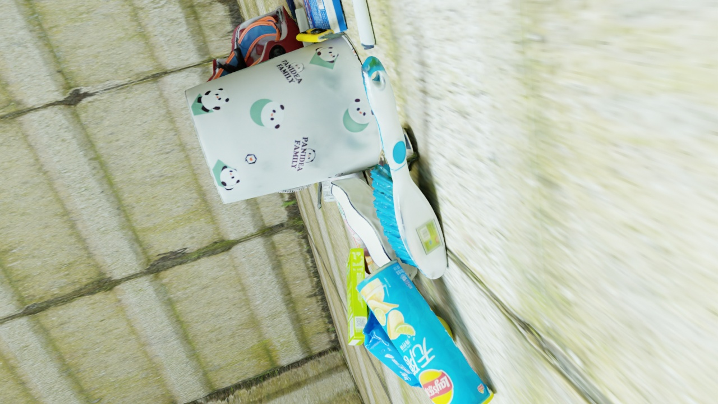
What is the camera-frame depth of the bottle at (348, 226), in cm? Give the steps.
Edges: (353, 173), (366, 256)
Real size across the line of sight ≈ 15.7 cm
Apparent size = √((366 − 353)² + (256 − 173)²) = 84 px
Focal length ≈ 510 px
Distance = focal length × real size / apparent size = 510 × 15.7 / 84 = 95.3 cm
